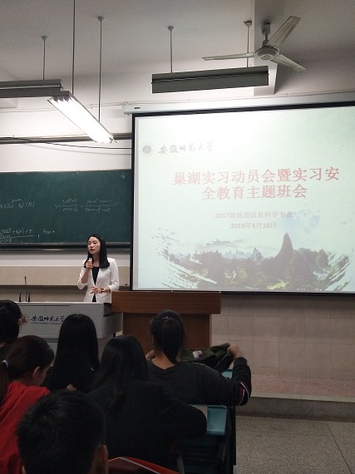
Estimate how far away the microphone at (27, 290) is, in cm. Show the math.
Opposite edges: (26, 276), (28, 302)
Actual size across the view ≈ 28.6 cm
Size in the image = √((28 - 26)² + (302 - 276)²) = 26 px
Focal length ≈ 470 px
Distance = focal length × actual size / size in the image = 470 × 28.6 / 26 = 517.0 cm
